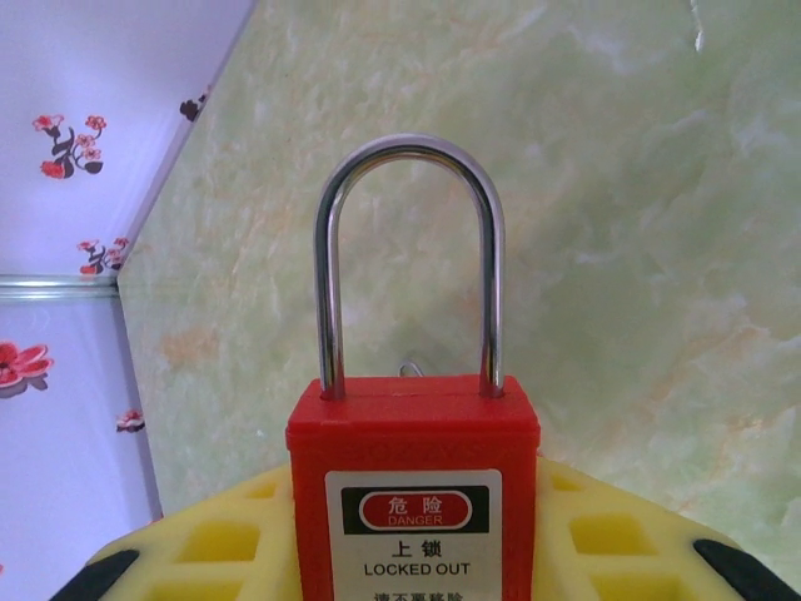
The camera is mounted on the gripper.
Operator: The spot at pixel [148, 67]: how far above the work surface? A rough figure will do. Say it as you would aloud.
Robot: five centimetres
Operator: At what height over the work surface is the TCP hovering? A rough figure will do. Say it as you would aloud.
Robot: sixteen centimetres
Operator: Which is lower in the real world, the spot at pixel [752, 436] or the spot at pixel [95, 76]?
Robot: the spot at pixel [752, 436]
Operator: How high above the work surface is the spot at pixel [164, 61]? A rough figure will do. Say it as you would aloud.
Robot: four centimetres
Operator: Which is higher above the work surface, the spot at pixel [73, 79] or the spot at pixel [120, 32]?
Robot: the spot at pixel [73, 79]
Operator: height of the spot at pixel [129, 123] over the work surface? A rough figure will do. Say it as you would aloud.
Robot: five centimetres
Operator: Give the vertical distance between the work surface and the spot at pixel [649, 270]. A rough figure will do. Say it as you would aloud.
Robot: zero centimetres
